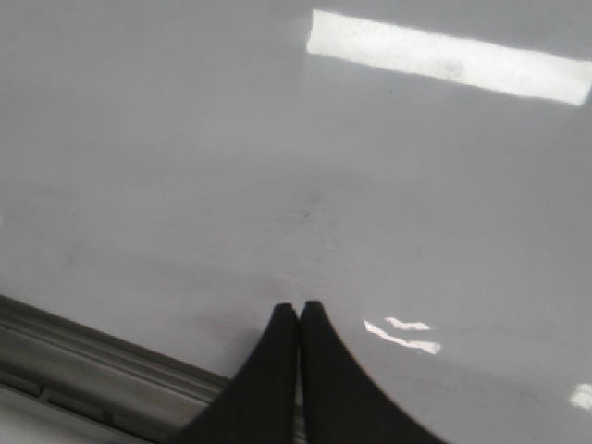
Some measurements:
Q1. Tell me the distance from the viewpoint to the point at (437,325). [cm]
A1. 16.0 cm

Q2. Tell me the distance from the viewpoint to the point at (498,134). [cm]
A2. 16.6 cm

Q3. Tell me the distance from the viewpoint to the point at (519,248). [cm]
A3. 16.2 cm

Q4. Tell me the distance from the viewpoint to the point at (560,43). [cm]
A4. 17.1 cm

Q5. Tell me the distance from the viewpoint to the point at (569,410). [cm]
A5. 15.1 cm

